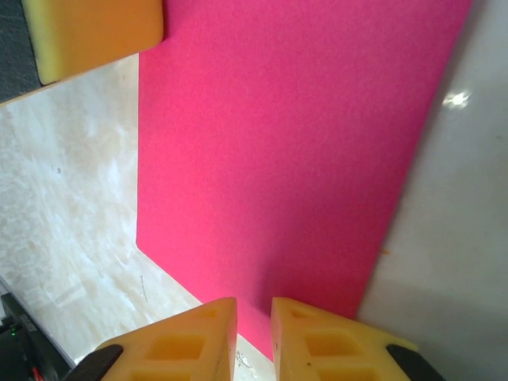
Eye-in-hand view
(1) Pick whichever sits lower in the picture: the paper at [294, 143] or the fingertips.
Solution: the fingertips
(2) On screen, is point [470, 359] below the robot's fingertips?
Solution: yes
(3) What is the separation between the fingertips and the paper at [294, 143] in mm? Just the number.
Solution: 52
